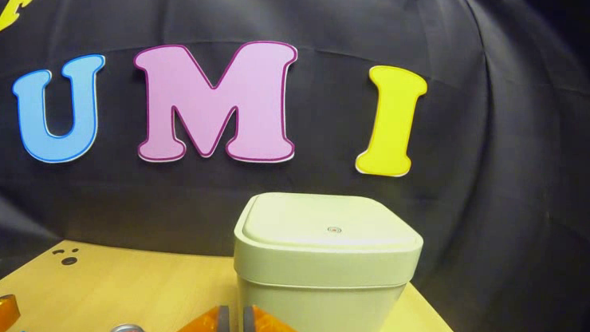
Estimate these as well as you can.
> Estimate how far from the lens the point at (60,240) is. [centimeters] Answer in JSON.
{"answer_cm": 58.8}
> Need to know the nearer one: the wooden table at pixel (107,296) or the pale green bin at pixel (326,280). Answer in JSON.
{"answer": "pale green bin"}
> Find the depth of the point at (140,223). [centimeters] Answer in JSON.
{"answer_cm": 59.0}
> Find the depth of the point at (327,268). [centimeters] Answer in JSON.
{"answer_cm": 20.6}
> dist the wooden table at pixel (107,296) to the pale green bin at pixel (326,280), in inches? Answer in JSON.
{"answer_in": 21.1}
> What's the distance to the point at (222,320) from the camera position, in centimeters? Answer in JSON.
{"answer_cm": 10.8}
